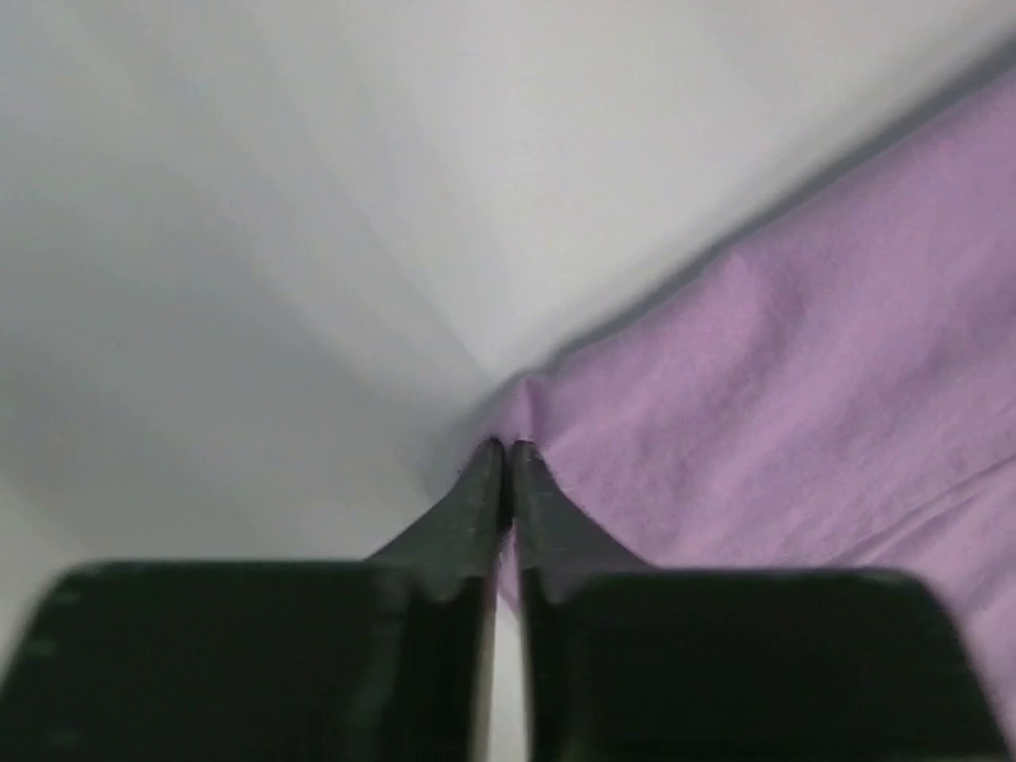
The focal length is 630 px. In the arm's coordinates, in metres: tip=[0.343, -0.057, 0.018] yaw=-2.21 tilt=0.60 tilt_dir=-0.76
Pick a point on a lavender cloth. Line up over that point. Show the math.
Lavender cloth: pixel (794, 397)
Where the gripper would land: (494, 443)
Gap right in the image ≈ 0.073 m
Gap up in the image ≈ 0.012 m
Image right, in the arm's axes = (cos(yaw), sin(yaw)) = (cos(-2.21), sin(-2.21)) = (-0.597, -0.803)
Image up, in the arm's axes = (-sin(yaw), cos(yaw)) = (0.803, -0.597)
Move = gap right · image right + gap up · image up = 0.073 · (-0.597, -0.803) + 0.012 · (0.803, -0.597) = (-0.034, -0.066) m
Goal = tip + move = (0.343, -0.057) + (-0.034, -0.066) = (0.309, -0.123) m
Length of the move = √((-0.034)² + (-0.066)²) = 0.074 m
Already lined up (within 0.02 m)? 0.074 ≥ 0.02, so no
